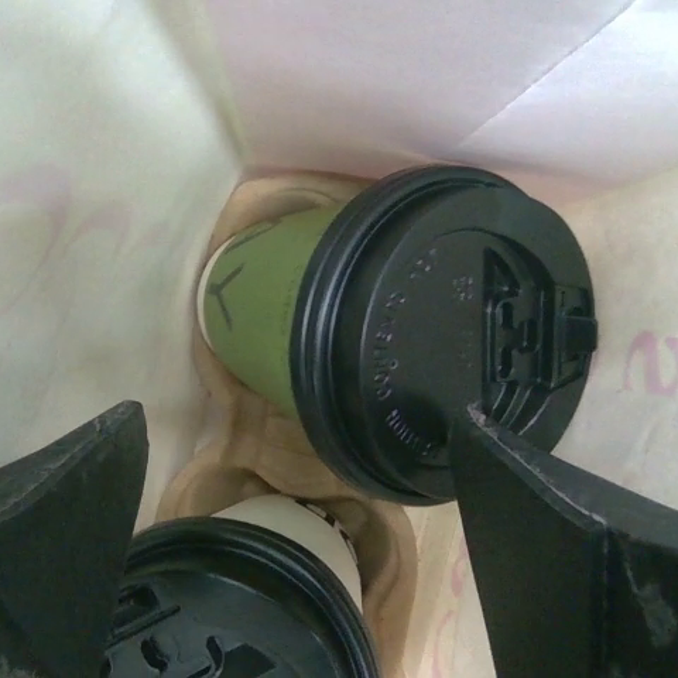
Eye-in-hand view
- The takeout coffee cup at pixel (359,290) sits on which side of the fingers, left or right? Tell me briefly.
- Right, I think.
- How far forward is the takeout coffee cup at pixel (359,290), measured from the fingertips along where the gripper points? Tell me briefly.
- About 35 mm, forward only.
